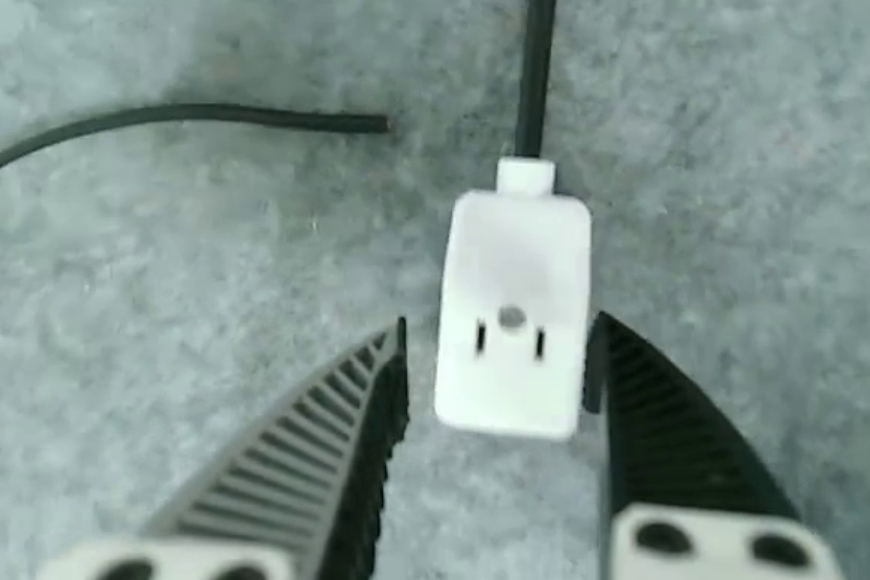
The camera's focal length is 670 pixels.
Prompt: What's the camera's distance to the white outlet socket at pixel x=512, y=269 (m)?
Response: The white outlet socket at pixel x=512, y=269 sits about 0.134m away.

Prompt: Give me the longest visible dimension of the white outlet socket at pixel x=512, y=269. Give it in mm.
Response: I make the white outlet socket at pixel x=512, y=269 about 56mm.

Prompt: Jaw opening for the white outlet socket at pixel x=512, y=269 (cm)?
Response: Close to 2.9cm.

